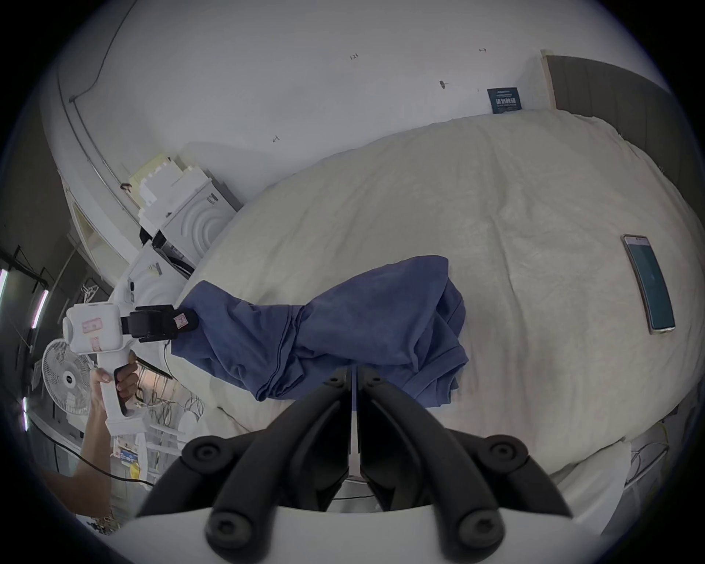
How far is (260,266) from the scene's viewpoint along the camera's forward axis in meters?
0.53

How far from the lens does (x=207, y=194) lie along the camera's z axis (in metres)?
1.18

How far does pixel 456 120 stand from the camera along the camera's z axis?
64.9cm

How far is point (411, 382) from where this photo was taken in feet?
0.57

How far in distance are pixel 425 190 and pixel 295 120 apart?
1.02 meters

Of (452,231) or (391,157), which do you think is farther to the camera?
(391,157)

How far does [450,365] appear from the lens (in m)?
0.17

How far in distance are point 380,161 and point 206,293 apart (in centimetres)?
61.9

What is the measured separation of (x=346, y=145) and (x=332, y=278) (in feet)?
3.31

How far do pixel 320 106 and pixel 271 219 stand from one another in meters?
0.72

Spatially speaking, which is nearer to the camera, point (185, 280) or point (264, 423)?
point (264, 423)

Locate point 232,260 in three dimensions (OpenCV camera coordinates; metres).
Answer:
(-0.437, -0.081, 0.679)

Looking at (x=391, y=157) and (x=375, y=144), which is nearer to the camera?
(x=391, y=157)

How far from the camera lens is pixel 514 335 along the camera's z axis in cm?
17.4

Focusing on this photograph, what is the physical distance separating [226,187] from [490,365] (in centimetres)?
186.3

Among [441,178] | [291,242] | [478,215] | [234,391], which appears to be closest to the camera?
[478,215]

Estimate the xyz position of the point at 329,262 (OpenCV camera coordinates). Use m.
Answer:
(-0.042, -0.037, 0.388)

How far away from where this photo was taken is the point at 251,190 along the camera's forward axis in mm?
1371

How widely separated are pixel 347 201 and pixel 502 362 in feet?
1.59

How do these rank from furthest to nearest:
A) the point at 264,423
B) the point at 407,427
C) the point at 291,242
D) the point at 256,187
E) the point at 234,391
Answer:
1. the point at 256,187
2. the point at 291,242
3. the point at 234,391
4. the point at 264,423
5. the point at 407,427

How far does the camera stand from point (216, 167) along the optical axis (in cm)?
122.4

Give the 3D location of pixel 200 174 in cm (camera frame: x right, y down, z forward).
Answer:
(-113.7, -80.3, 115.3)

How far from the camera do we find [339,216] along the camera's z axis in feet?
1.57
